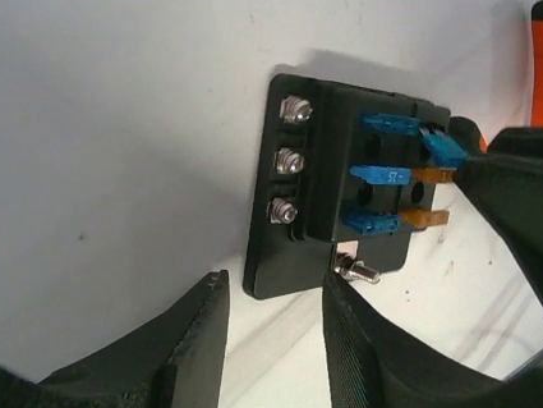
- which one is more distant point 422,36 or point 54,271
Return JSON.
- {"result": "point 422,36"}
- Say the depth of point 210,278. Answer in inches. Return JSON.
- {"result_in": 5.4}
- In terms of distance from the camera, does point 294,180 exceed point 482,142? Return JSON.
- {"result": false}
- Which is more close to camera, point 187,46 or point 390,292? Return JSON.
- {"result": "point 187,46"}
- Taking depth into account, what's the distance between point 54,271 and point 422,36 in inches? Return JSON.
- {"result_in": 6.1}
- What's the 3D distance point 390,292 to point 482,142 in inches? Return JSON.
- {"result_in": 3.0}
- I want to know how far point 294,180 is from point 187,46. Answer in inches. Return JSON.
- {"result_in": 2.1}
